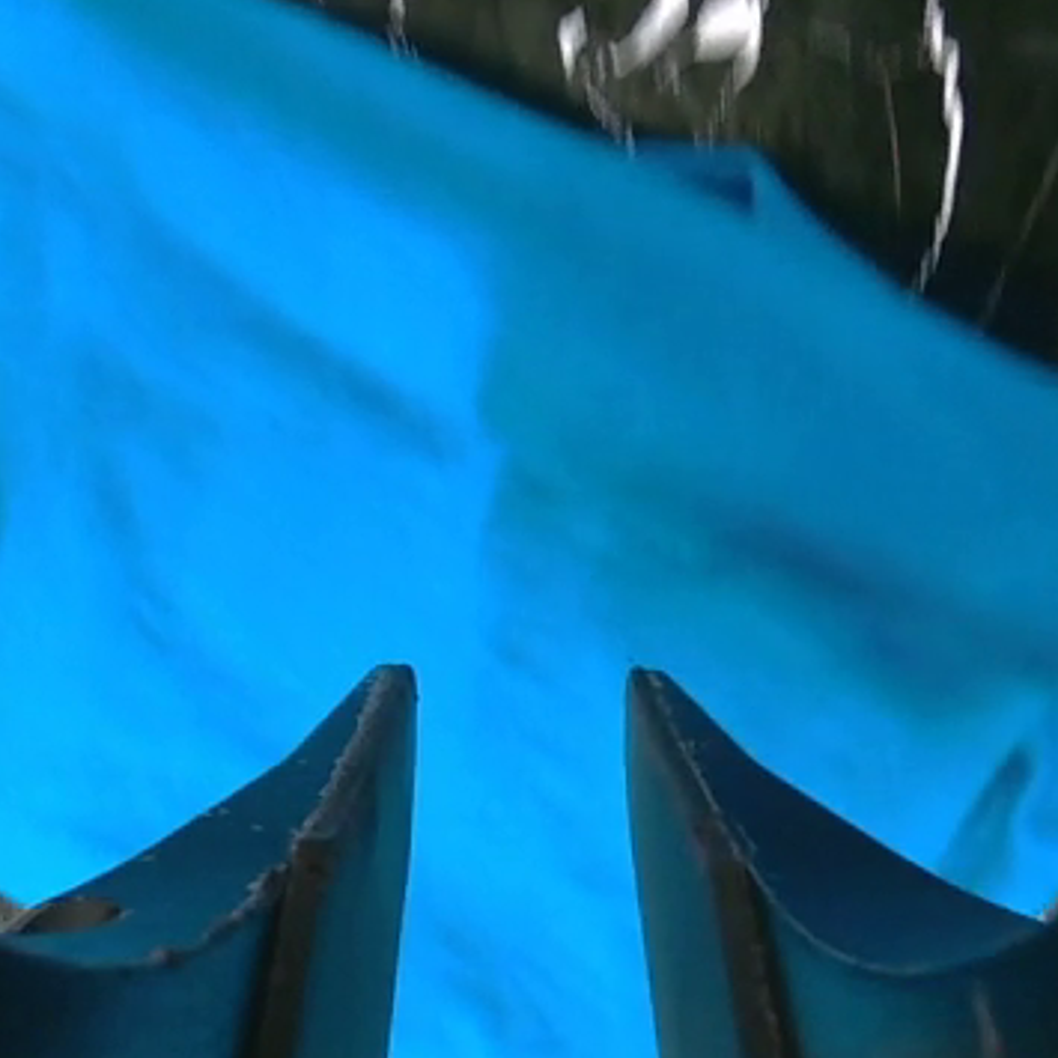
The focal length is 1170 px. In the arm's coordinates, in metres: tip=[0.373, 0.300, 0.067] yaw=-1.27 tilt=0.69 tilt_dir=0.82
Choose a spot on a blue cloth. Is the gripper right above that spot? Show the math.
Blue cloth: at (290, 365)
Spot straight below the gripper: (597, 614)
Gap right in the picture ≈ -0.049 m
Gap up in the picture ≈ 0.036 m
Picture right, in the arm's axes = (cos(yaw), sin(yaw)) = (cos(-1.27), sin(-1.27)) = (0.296, -0.955)
Picture up, in the arm's axes = (-sin(yaw), cos(yaw)) = (0.955, 0.296)
Move = gap right × picture right + gap up × picture up = -0.049 × (0.296, -0.955) + 0.036 × (0.955, 0.296) = (0.020, 0.057) m
New position = tip + move = (0.373, 0.300) + (0.020, 0.057) = (0.393, 0.357) m
Length of the move = √(0.020² + 0.057²) = 0.060 m
Lined up (within 0.02 m)? 0.060 ≥ 0.02, so no
